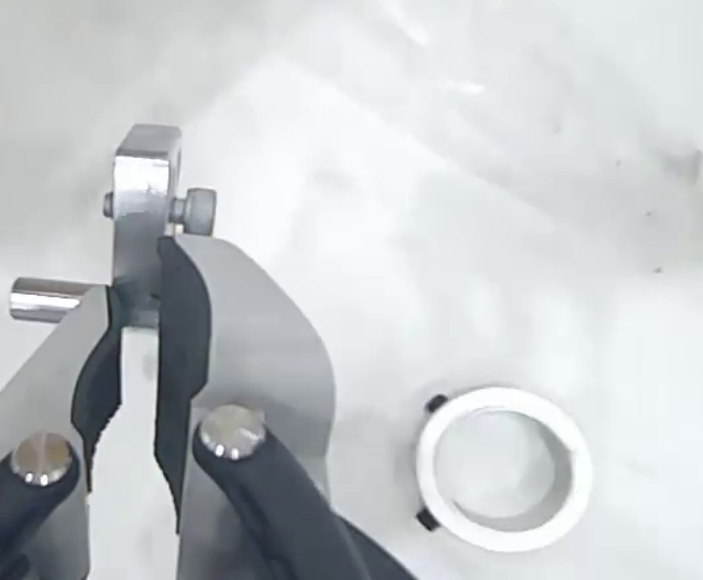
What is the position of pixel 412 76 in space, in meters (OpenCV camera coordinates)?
(0.019, -0.072, 0.227)

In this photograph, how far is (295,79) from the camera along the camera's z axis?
0.23 m

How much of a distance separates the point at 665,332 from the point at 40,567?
7.79 inches

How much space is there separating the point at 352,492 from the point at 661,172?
5.50 inches

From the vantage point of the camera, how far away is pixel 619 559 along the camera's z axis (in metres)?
0.22

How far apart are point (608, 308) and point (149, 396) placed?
6.05 inches

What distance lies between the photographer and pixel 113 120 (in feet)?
0.75

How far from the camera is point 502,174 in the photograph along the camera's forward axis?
224mm

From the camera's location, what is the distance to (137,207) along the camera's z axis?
0.12m

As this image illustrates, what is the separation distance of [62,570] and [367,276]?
0.16m

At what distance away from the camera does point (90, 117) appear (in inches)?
8.98

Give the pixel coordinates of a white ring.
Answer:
[502,470]

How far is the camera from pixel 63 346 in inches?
3.97

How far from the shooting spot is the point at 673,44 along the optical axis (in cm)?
22.7

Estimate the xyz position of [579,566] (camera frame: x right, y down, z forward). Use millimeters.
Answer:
(68, 85, 216)
